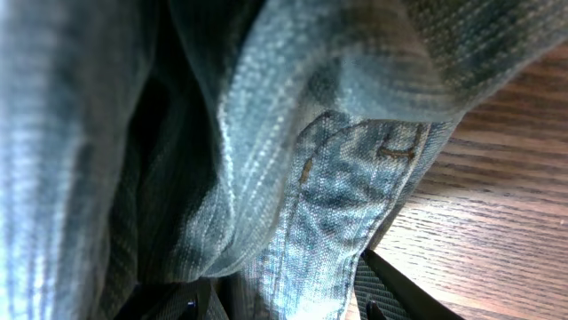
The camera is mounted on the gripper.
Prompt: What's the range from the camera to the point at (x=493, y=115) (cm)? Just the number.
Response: 7

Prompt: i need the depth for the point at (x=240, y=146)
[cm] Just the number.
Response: 7

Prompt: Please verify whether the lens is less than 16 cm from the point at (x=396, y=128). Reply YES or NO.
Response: YES

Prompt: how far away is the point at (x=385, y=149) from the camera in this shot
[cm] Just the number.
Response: 8

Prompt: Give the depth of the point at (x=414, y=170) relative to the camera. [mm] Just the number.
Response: 84

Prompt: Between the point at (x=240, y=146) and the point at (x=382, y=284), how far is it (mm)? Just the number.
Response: 49

